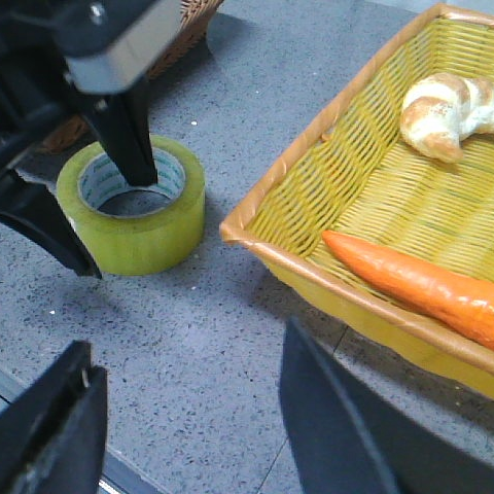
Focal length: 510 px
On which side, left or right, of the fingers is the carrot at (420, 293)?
right
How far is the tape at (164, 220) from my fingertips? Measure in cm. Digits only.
24.0
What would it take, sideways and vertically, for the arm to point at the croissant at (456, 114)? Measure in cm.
22.2 to the right; 1.6 up
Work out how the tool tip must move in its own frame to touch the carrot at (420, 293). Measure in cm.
14.3 to the right; 7.3 down; 18.4 forward
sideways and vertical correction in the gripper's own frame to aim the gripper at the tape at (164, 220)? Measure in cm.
1.6 to the left; 4.3 down
